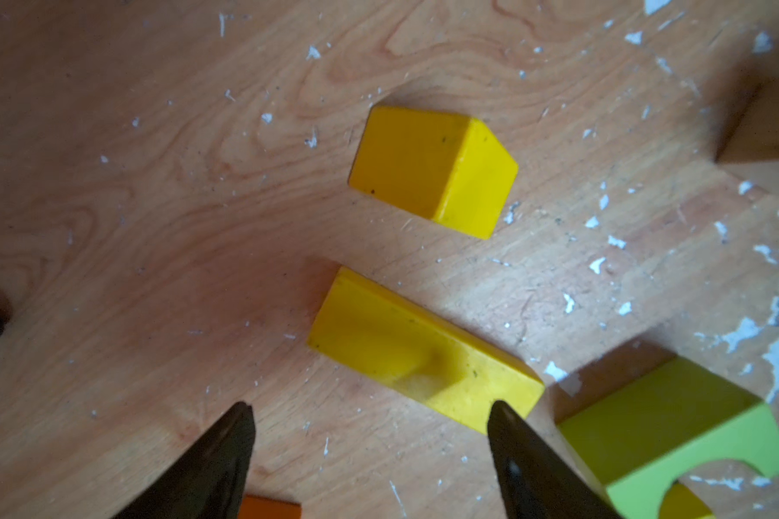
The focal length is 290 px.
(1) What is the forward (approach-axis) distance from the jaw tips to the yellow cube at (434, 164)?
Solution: 26mm
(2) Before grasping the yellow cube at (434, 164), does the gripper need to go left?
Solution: no
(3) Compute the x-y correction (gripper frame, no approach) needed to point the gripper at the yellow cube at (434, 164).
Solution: 20mm to the right / 70mm up
